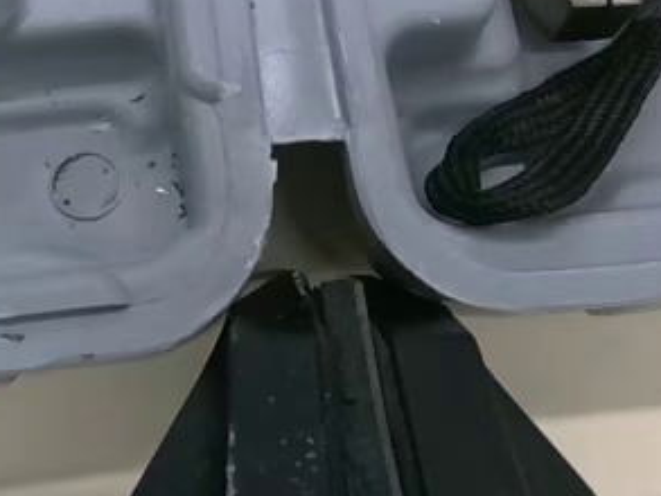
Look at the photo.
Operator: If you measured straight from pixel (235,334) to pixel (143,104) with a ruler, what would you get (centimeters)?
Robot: 4.5 centimeters.
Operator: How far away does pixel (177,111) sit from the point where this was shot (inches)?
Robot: 3.6 inches.
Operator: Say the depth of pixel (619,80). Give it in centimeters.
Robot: 10.2 centimeters.
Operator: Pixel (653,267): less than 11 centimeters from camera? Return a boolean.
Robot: True
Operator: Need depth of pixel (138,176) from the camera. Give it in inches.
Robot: 4.2 inches.
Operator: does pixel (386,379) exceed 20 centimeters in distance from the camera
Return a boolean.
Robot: False
